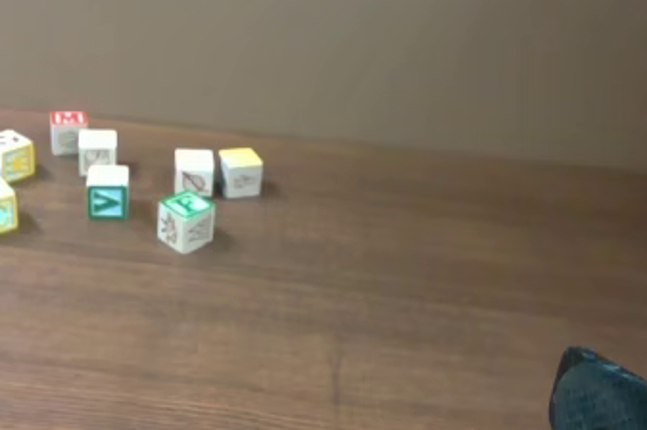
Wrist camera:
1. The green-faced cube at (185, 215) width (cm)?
3.9 cm.
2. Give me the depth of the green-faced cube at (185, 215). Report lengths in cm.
42.8 cm.
